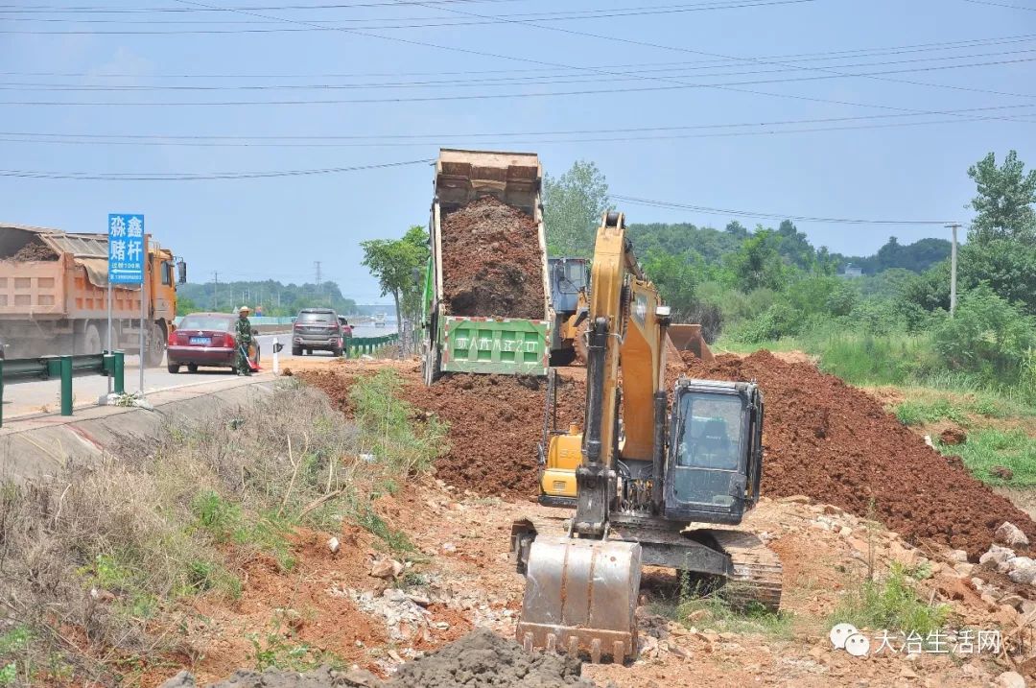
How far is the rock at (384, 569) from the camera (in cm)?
1107.0
